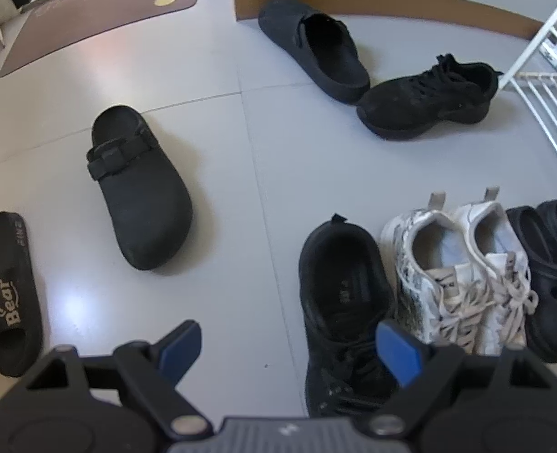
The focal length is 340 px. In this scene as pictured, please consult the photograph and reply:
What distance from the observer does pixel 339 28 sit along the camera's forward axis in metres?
0.54

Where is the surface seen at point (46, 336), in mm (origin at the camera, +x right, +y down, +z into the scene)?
(-363, 162, 416)

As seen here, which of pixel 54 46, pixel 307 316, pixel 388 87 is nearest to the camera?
pixel 307 316

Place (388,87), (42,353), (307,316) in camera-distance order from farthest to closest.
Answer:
(388,87) > (42,353) > (307,316)

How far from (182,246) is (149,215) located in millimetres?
61

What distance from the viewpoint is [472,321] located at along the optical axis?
1.084 ft

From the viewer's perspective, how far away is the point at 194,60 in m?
0.60

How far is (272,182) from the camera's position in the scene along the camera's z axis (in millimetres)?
502

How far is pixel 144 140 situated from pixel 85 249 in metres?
0.19

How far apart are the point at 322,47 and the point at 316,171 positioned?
254 millimetres

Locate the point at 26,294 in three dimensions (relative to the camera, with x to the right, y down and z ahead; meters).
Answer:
(-0.389, 0.097, 0.409)

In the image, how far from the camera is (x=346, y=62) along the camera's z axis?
1.824 ft

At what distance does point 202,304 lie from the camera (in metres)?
0.44

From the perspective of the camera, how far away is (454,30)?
0.67 metres

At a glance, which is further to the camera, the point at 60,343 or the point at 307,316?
the point at 60,343

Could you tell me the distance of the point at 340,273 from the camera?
373 millimetres

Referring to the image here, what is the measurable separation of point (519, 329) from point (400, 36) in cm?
63.2

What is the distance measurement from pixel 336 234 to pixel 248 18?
0.55 m

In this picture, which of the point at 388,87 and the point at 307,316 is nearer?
the point at 307,316

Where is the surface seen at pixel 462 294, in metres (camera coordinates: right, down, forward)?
(0.207, 0.074, 0.337)

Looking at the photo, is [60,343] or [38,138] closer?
[60,343]

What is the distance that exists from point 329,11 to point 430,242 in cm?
55.9

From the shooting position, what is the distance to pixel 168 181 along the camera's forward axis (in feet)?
1.44
